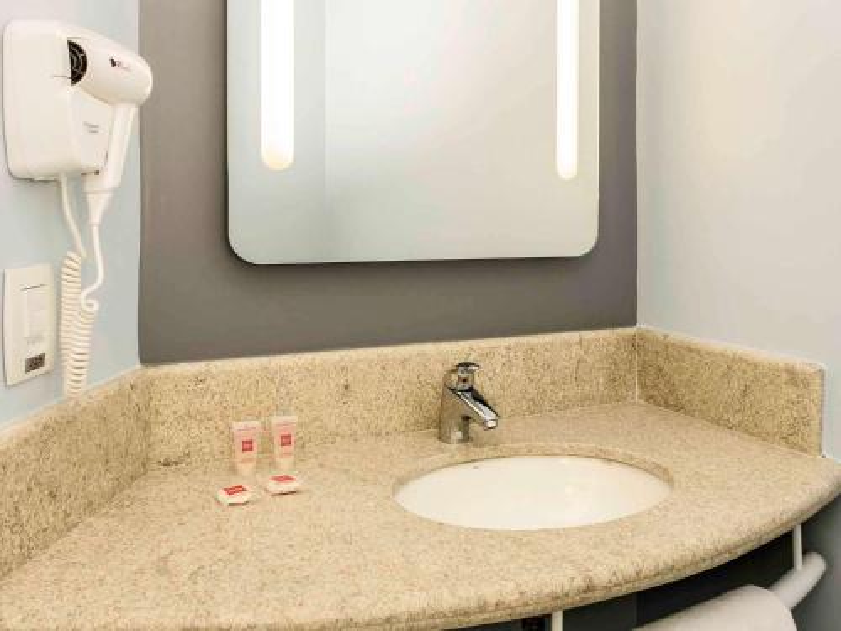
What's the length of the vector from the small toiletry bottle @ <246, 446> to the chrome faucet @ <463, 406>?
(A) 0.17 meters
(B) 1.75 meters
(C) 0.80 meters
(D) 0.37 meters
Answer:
D
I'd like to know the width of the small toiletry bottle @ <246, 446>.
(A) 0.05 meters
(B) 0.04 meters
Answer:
B
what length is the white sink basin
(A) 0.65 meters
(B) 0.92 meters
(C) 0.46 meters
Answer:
C
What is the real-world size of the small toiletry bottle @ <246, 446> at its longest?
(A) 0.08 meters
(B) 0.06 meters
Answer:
A
